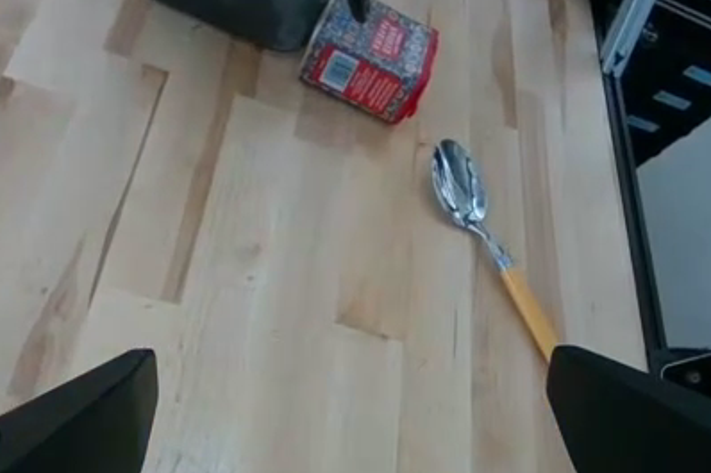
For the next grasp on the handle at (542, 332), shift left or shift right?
Right
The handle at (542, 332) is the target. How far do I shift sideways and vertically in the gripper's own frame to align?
14.3 cm right; 11.0 cm down
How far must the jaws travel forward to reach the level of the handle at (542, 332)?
~24.0 cm
